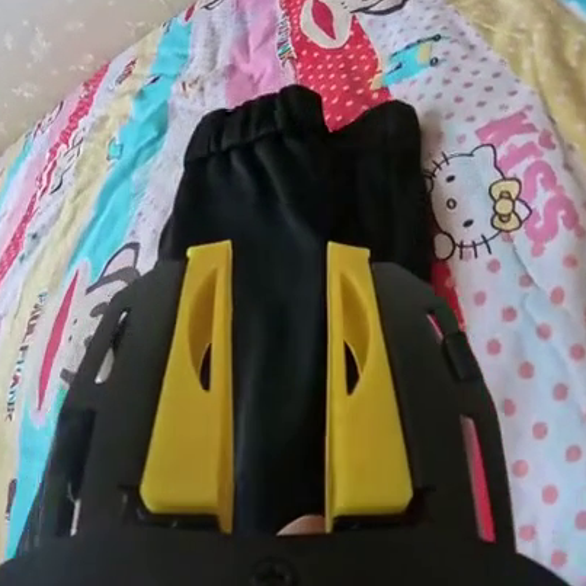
In this photo, of the spot at (426, 540) and the spot at (85, 191), the one closer to the camera is the spot at (426, 540).
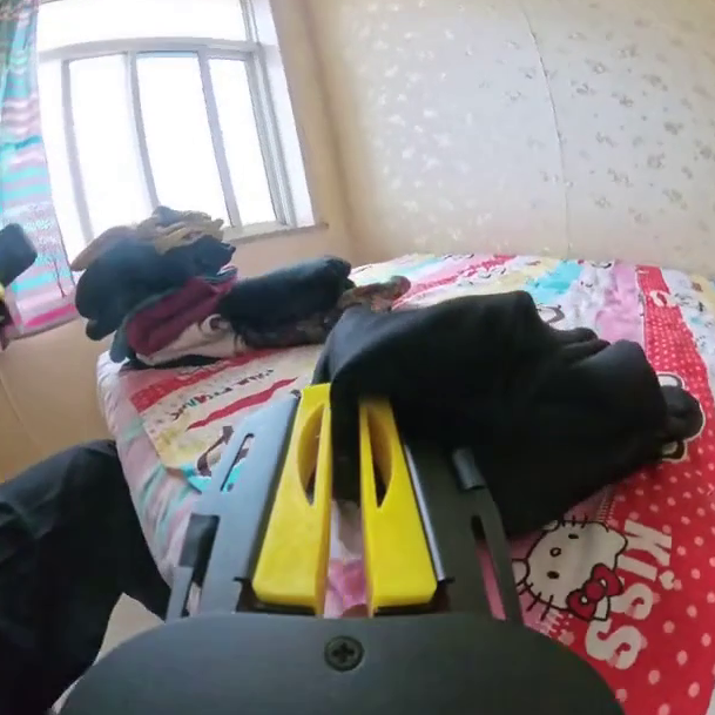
In this photo, of the spot at (609, 224) and the spot at (393, 518), the one closer to the camera is the spot at (393, 518).
